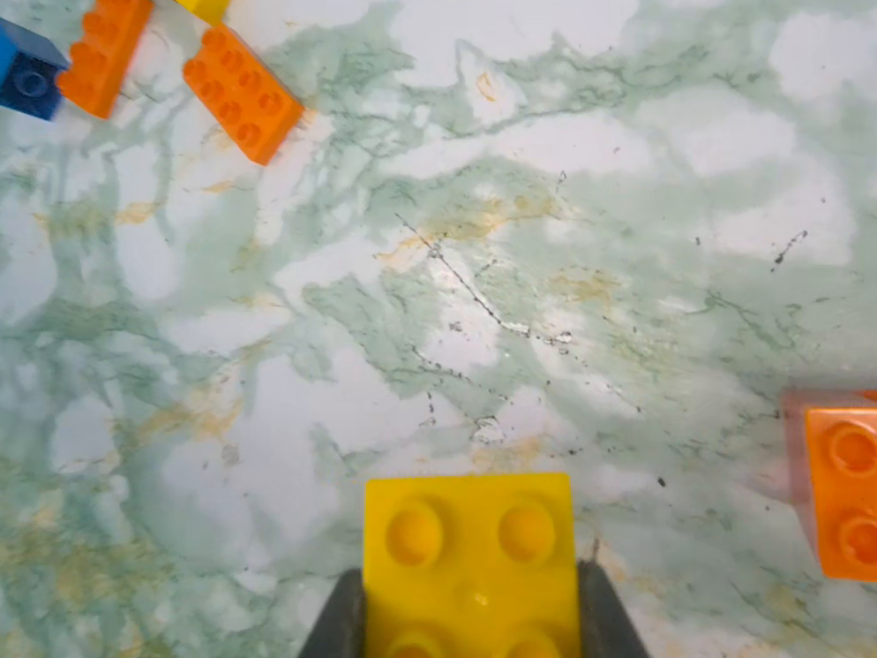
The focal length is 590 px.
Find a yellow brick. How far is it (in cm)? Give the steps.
Location: (474, 644)
Endpoints: (366, 606), (577, 601)
Apparent size = √((577 - 366)² + (606 - 601)²) = 211 px
True size ≈ 3.1 cm
Depth = focal length × true size / apparent size = 590 × 3.1 / 211 = 8.7 cm
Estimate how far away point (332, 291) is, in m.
0.249
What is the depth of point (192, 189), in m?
0.290
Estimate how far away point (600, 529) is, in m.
0.195
